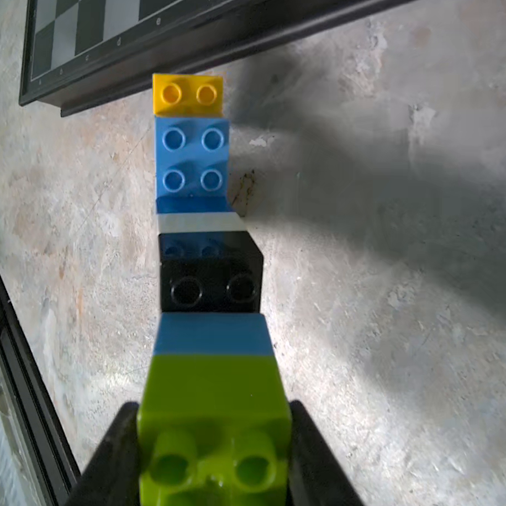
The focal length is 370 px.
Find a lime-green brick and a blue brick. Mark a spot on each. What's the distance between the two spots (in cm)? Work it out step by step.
Lime-green brick: pixel (212, 416), depth ≈ 7.8 cm
Blue brick: pixel (194, 333), depth ≈ 10.5 cm
Offset across the image ≈ 0.9 cm
Depth offset = 10.5 − 7.8 = 2.7 cm
Straight-line distance = √(offset across the image² + depth offset²) = √(0.9² + 2.7²) = 2.8 cm
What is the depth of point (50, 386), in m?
0.344
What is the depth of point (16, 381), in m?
0.391
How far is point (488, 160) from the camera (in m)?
0.136
